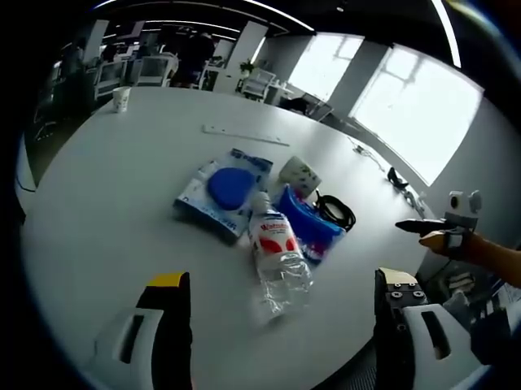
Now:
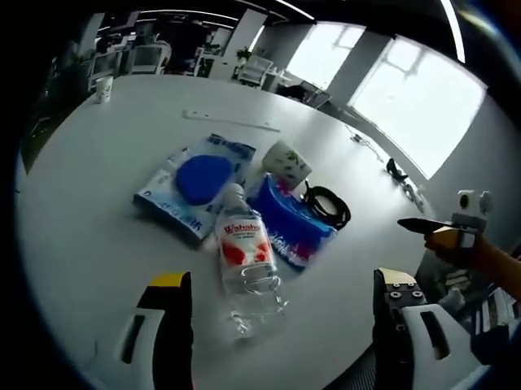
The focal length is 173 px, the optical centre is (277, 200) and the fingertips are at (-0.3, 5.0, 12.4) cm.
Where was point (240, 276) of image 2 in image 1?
[276, 262]
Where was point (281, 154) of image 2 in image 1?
[296, 168]
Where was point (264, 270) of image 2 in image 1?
[295, 258]
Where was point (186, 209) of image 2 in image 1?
[220, 213]
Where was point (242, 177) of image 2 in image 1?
[263, 187]
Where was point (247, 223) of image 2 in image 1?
[279, 222]
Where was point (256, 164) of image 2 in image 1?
[274, 176]
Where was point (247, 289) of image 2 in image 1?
[281, 275]
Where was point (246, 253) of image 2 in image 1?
[280, 245]
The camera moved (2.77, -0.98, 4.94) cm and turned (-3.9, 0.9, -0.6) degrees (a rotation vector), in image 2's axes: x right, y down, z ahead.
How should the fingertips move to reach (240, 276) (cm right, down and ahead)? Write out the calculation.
Match in image 1: (276, 262)
Lens distortion: too large to triangulate
Estimated depth ≈ 13.8 cm
Right of the camera ≈ -3.2 cm
Down from the camera ≈ 6.6 cm
From the fingertips = (right, down, depth) - fingertips = (-3.2, 6.6, 13.8) - (-0.3, 5.0, 12.4) = (-2.9, 1.6, 1.4) cm
Between the fingers? maybe
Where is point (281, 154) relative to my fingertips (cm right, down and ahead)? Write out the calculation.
Match in image 1: (296, 168)
Lens distortion: small
With the camera's turn undone = (296, 168) rotated by (3.9, -0.9, 0.6) degrees = (294, 156)
Disparity in x = 294 - 281 = 13 px
Pixels from centre = 294 - 277 = 17 px
Depth = (focal length · move right - pixels from centre · move ahead) / disparity = (173 · 2.77 - 17 · 4.94) / 13 = (479.21 - 83.98) / 13 = 395.23 / 13 = 30.4 cm
Right of the camera = (x - centre x) · depth / focal length = (281 - 277) · 30.4 / 173 = 0.7 cm
Down from the camera = (y - centre y) · depth / focal length = (154 - 200) · 30.4 / 173 = -8.1 cm
From the fingertips = (right, down, depth) - fingertips = (0.7, -8.1, 30.4) - (-0.3, 5.0, 12.4) = (1.0, -13.1, 18.0) cm
Between the fingers? no
